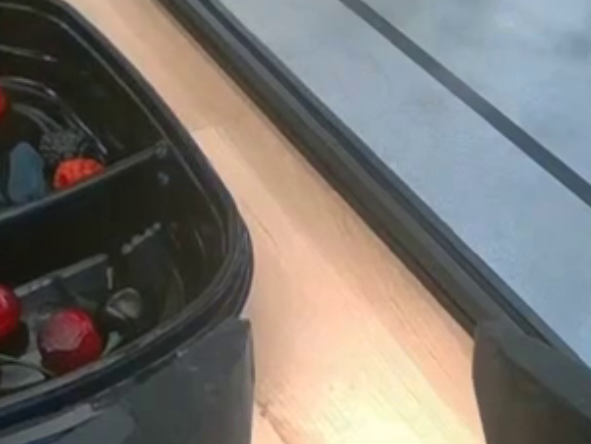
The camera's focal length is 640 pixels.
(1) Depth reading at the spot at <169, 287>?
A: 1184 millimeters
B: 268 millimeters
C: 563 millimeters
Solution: B
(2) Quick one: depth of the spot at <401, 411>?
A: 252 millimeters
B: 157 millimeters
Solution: A
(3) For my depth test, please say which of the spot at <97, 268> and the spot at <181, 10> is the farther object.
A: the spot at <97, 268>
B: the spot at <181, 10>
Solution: B
